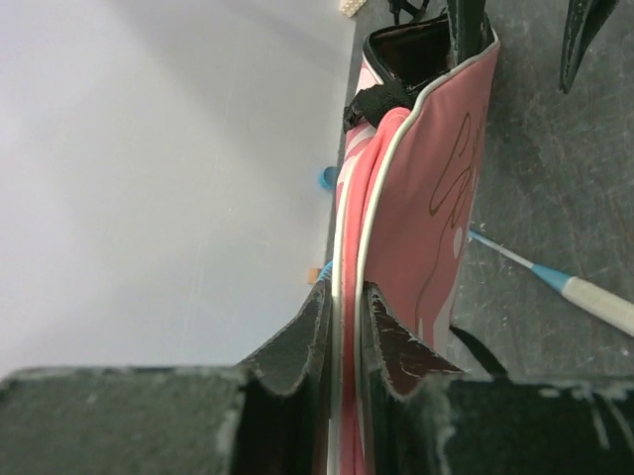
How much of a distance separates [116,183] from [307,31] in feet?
1.670

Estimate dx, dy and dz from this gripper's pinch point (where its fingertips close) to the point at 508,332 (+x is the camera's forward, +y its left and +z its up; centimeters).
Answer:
(33.0, -21.2, -9.1)

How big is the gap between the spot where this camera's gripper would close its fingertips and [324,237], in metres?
0.744

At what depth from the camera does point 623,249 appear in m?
0.392

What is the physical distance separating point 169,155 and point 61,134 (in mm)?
155

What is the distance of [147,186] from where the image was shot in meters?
0.728

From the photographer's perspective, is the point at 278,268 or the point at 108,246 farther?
the point at 278,268

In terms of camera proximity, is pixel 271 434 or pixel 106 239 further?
pixel 106 239

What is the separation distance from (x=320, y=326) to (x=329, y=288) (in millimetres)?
33

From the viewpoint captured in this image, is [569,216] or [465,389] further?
[569,216]

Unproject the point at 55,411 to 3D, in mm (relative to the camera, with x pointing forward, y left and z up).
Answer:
(34, 19, -13)

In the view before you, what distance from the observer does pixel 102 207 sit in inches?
27.33

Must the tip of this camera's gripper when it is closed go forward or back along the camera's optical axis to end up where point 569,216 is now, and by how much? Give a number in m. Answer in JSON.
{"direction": "forward", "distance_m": 0.297}

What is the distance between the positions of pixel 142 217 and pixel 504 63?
59.8 centimetres

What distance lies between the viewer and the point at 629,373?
367 mm

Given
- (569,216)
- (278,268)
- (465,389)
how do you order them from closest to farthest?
(465,389), (569,216), (278,268)

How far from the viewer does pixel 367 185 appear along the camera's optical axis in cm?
15.7

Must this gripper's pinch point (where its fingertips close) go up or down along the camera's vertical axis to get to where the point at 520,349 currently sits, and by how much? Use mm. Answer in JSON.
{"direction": "down", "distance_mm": 107}

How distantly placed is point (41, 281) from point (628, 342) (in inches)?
29.06

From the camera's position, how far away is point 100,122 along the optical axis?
27.70 inches

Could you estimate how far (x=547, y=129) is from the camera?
490mm

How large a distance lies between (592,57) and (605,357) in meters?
0.331

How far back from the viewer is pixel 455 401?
3.1 centimetres

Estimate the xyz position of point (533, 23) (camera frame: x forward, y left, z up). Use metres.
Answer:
(0.539, -0.285, 0.283)

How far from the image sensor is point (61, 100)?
0.682m

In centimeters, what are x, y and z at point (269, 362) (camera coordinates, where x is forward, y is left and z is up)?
(8.2, 0.9, -2.4)

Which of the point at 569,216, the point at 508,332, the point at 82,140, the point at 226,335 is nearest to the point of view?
the point at 569,216
